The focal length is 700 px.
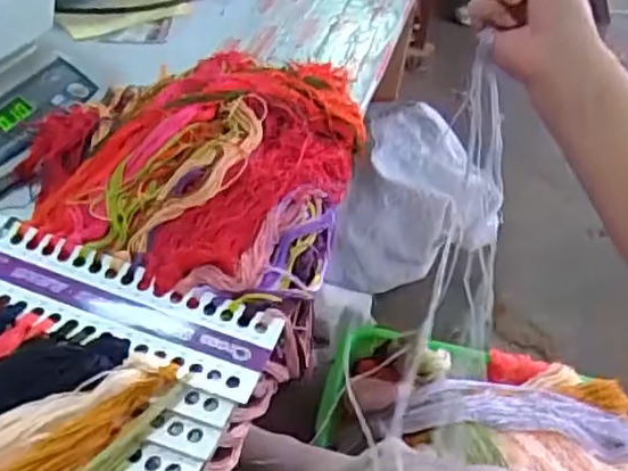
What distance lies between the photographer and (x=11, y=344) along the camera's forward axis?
450mm

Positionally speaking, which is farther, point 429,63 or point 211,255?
point 429,63

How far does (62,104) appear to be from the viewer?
690 millimetres

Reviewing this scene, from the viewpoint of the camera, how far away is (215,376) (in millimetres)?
468

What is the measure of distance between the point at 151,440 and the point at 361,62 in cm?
55.3

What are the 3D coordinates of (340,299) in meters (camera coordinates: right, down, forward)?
(0.045, 0.110, 1.207)

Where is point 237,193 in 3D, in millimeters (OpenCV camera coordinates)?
(-64, -35, 581)

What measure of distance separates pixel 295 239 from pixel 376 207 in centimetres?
61.1

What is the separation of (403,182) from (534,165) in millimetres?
536

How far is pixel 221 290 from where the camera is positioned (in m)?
0.523

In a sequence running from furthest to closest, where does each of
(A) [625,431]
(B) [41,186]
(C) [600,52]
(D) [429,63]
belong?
(D) [429,63] → (A) [625,431] → (B) [41,186] → (C) [600,52]

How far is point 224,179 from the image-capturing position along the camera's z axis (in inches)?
23.42

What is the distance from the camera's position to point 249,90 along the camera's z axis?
673mm

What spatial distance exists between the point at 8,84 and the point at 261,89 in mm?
245

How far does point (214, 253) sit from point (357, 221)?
26.28 inches

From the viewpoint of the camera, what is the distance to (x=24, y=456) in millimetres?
391

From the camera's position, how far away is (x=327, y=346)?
120.8 centimetres

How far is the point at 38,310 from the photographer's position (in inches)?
19.13

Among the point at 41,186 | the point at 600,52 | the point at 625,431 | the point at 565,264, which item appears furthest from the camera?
the point at 565,264

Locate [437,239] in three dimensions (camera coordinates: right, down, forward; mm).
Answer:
(216, 7, 1247)

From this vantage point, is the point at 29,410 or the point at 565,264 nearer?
the point at 29,410

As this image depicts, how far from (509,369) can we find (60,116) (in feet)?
2.612

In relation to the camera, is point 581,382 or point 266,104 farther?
point 581,382
